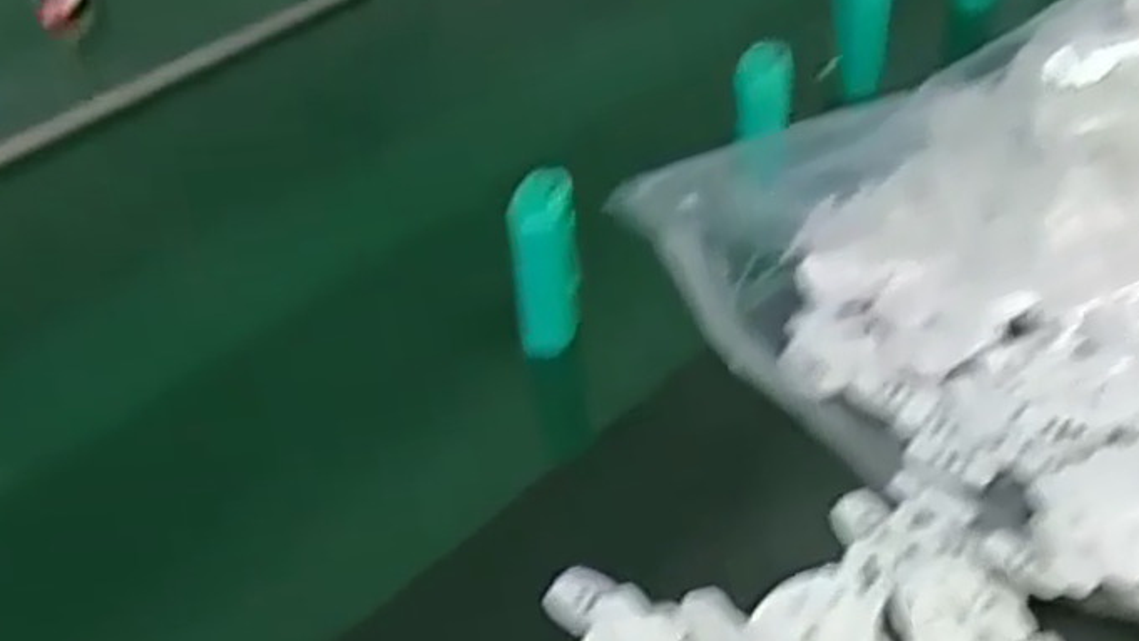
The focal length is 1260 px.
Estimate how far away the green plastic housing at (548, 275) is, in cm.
51.8
